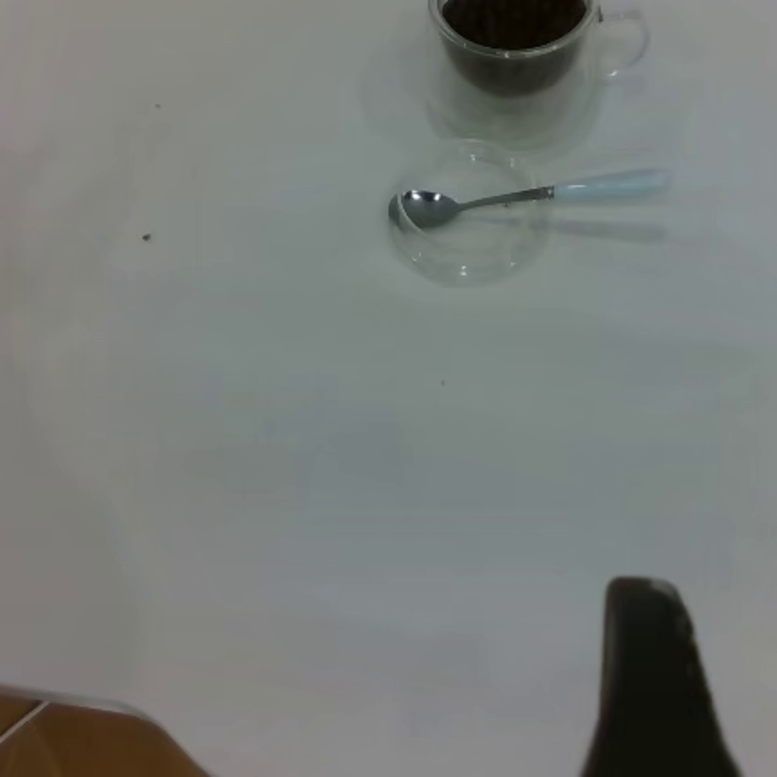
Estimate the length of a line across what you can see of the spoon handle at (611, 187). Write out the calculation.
Actual size ≈ 6.4 cm
Opposite edges: (554, 194), (670, 180)
Size in pixels = √((670 - 554)² + (194 - 180)²) = 117 px
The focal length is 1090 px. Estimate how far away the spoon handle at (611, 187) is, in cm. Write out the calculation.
Depth = focal length × actual size / size in pixels = 1090 × 6.4 / 117 = 59.6 cm
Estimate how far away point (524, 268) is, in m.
0.57
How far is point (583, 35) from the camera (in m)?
0.57
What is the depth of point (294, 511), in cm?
50.8
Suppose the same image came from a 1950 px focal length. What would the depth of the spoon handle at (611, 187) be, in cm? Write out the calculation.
Depth = focal length × actual size / size in pixels = 1950 × 6.4 / 117 = 106.7 cm
